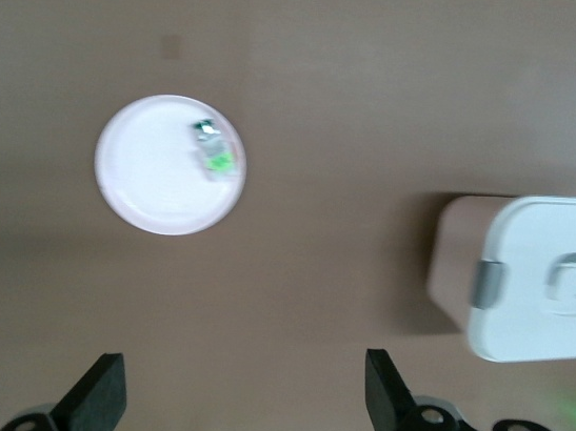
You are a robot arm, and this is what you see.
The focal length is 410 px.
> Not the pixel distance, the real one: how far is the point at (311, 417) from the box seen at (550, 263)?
45.0 centimeters.
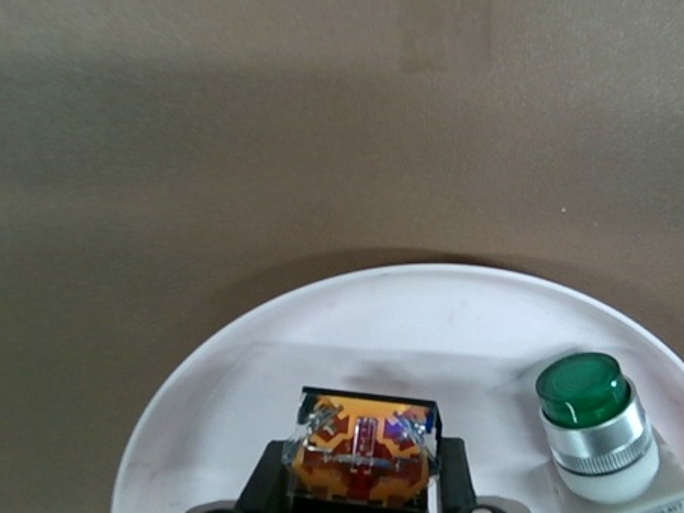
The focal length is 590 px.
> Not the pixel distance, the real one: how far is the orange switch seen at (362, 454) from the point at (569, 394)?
5.5 centimeters.
